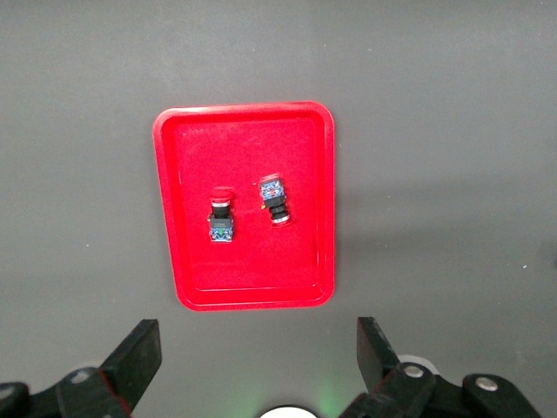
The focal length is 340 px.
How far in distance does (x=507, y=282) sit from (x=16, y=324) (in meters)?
0.887

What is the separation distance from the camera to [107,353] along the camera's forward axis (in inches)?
24.71

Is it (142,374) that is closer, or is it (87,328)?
(142,374)

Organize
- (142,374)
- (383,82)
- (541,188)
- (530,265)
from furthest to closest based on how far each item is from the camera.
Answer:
(530,265), (541,188), (383,82), (142,374)

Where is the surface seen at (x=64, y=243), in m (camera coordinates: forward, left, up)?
(0.564, 0.365, -0.052)

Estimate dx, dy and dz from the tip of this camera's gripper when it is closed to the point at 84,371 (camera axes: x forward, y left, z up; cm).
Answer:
(-5.4, 5.4, 1.0)

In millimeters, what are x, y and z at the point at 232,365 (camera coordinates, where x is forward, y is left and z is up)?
(639, 92, -290)

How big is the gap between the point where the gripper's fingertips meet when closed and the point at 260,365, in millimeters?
527

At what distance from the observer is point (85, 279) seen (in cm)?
58.4

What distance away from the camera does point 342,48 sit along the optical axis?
1.585ft

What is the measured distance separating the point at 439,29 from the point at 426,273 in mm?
384

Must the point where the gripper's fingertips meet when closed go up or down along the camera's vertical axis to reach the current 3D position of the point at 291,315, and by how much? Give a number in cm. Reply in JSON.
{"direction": "down", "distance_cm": 12.4}

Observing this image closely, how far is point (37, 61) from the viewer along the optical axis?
48.4 centimetres

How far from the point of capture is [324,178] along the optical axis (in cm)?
51.9

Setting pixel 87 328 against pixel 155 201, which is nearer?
pixel 155 201

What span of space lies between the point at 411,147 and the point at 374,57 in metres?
0.146

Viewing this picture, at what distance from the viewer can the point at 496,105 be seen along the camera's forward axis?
508 millimetres

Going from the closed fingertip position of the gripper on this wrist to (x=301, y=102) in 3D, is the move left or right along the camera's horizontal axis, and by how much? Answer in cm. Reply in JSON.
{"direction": "right", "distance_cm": 4.0}

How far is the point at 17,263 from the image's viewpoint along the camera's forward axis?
0.574m

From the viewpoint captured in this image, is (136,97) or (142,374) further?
(136,97)

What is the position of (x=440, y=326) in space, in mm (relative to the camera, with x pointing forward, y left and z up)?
(619, -295, -211)

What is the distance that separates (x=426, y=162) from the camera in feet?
1.746

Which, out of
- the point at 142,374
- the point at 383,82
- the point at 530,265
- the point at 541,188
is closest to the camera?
the point at 142,374

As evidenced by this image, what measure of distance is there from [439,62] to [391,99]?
85mm

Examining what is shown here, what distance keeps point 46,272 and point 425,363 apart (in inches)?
27.95

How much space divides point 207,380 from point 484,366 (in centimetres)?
53.5

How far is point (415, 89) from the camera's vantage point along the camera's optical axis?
1.641ft
